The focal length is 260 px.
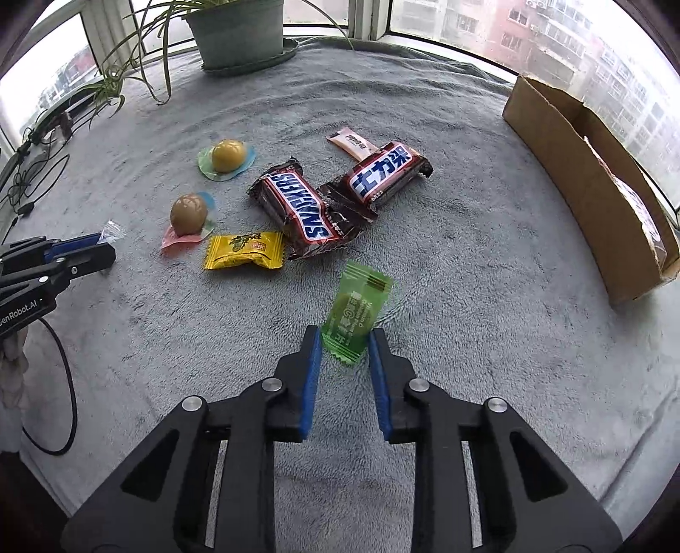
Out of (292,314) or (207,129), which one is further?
(207,129)

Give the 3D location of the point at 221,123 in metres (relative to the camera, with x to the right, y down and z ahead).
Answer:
(-0.114, -0.138, 0.203)

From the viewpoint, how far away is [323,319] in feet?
0.42

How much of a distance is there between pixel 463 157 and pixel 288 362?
0.20 meters

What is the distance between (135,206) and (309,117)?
0.554 ft

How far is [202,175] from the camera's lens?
0.566ft

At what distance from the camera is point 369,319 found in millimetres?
113

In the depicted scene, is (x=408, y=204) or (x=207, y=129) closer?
(x=408, y=204)

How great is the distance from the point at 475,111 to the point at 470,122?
3.8cm

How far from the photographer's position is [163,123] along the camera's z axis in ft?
0.71

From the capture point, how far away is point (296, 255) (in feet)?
0.42

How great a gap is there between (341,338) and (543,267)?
0.15 m

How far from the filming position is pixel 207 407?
0.209ft

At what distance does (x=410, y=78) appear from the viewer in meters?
0.25

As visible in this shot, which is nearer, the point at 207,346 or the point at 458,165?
the point at 207,346

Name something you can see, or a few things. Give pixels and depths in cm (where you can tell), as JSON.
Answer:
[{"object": "cardboard box", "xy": [595, 204]}, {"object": "green wrapper", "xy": [355, 308], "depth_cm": 11.4}, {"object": "window", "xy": [552, 38]}, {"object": "wrapped candy", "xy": [244, 251], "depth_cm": 13.1}, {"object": "small sachet", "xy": [352, 144], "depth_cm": 17.9}, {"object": "plant pot", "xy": [238, 38]}]

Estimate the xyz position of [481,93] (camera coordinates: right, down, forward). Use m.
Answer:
(0.185, -0.231, 0.251)

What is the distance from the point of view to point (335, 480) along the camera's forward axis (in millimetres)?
92
